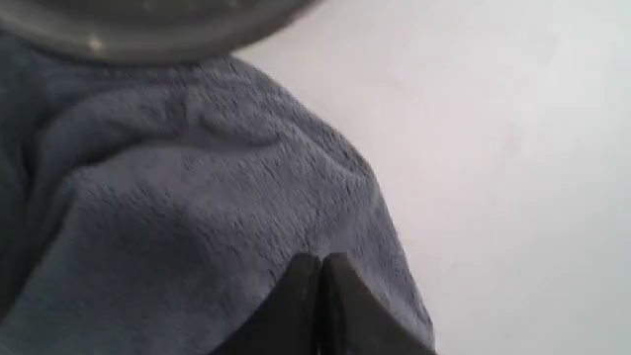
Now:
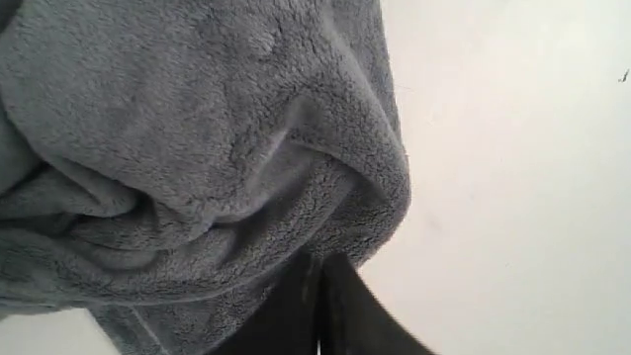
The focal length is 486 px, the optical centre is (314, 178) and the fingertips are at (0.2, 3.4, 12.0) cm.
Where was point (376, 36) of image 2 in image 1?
[379, 223]
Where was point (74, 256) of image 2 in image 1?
out of view
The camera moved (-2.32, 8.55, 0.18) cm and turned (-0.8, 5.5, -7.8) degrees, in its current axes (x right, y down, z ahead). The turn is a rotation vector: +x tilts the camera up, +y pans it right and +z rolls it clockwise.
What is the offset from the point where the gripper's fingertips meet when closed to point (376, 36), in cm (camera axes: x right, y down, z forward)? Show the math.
In image 1: (379, 223)
Lens distortion: small
Without the rotation = (379, 223) rotated by (0.8, -5.5, 7.8) degrees = (326, 221)
Disparity in y = 221 − 36 = 185 px
Pixels from centre = 221 − 178 = 43 px
Depth = (focal length × move down − pixels from centre × move ahead) ÷ disparity = (486 × 8.55 − 43 × 0.18) ÷ 185 = (4155.3 − 7.74) ÷ 185 = 4147.56 ÷ 185 = 22.4 cm
Right of the camera = (x − centre x) × depth ÷ focal length = (376 − 314) × 22.4 ÷ 486 = 2.9 cm
Down from the camera = (y − centre y) × depth ÷ focal length = (36 − 178) × 22.4 ÷ 486 = -6.5 cm
Offset = (right, down, depth) − fingertips = (2.9, -6.5, 22.4) − (0.2, 3.4, 12.0) = (2.7, -9.9, 10.4) cm
Would the fingertips close on that exact spot? no
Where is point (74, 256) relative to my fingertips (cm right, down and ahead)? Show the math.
In image 1: out of view, so can't triangulate
Depth by eye ≈ 22.5 cm
Right of the camera = (x − centre x) × depth ÷ focal length = (74 − 314) × 22.5 ÷ 486 = -11.1 cm
Down from the camera = (y − centre y) × depth ÷ focal length = (256 − 178) × 22.5 ÷ 486 = 3.6 cm
Offset = (right, down, depth) − fingertips = (-11.1, 3.6, 22.5) − (0.2, 3.4, 12.0) = (-11.3, 0.2, 10.5) cm
Would the fingertips close on that exact spot? no
